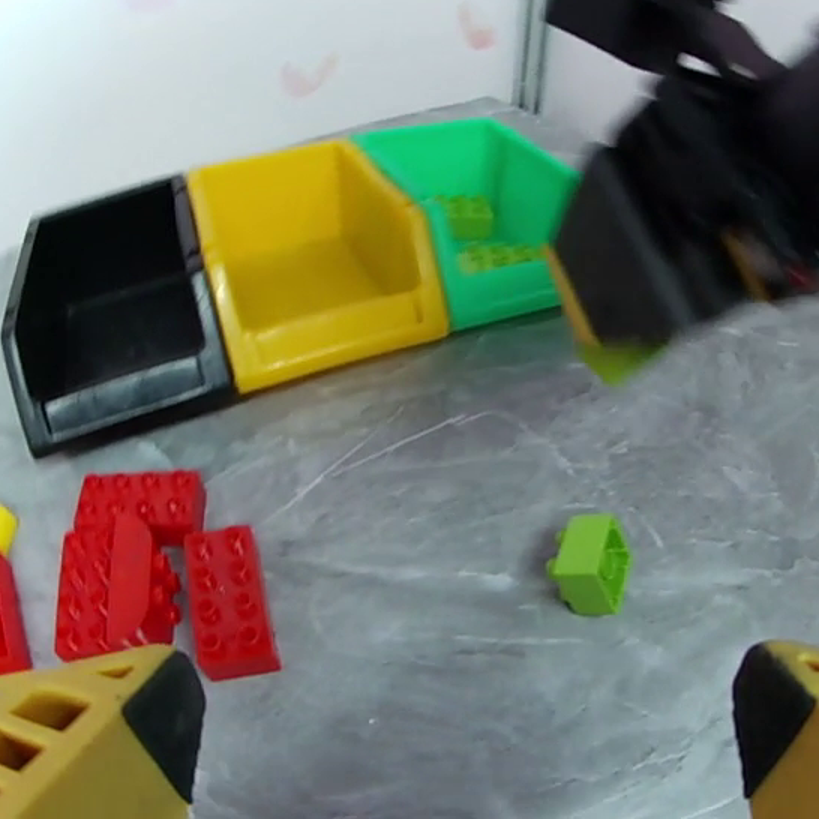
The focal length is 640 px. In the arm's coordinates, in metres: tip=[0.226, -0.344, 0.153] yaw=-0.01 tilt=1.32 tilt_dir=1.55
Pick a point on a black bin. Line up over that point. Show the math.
Black bin: at (114, 306)
Spot straight below the gripper: (450, 811)
Gap right in the image ≈ -0.246 m
Gap up in the image ≈ 0.292 m
Image right, in the arm's axes = (cos(yaw), sin(yaw)) = (cos(-0.01), sin(-0.01)) = (1.000, -0.010)
Image up, in the arm's axes = (-sin(yaw), cos(yaw)) = (0.010, 1.000)
Move = gap right × image right + gap up × image up = -0.246 × (1.000, -0.010) + 0.292 × (0.010, 1.000) = (-0.243, 0.294) m
Goal = tip + move = (0.226, -0.344) + (-0.243, 0.294) = (-0.017, -0.050) m
Distance to move = √((-0.243)² + 0.294²) = 0.381 m
Lined up already (within 0.02 m)? 0.381 ≥ 0.02, so no
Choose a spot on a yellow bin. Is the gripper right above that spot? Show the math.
Yellow bin: at (317, 261)
Spot straight below the gripper: (450, 811)
Gap right in the image ≈ -0.104 m
Gap up in the image ≈ 0.350 m
Image right, in the arm's axes = (cos(yaw), sin(yaw)) = (cos(-0.01), sin(-0.01)) = (1.000, -0.010)
Image up, in the arm's axes = (-sin(yaw), cos(yaw)) = (0.010, 1.000)
Move = gap right × image right + gap up × image up = -0.104 × (1.000, -0.010) + 0.350 × (0.010, 1.000) = (-0.100, 0.351) m
Goal = tip + move = (0.226, -0.344) + (-0.100, 0.351) = (0.126, 0.007) m
Distance to move = √((-0.100)² + 0.351²) = 0.365 m
Lined up (within 0.02 m)? 0.365 ≥ 0.02, so no
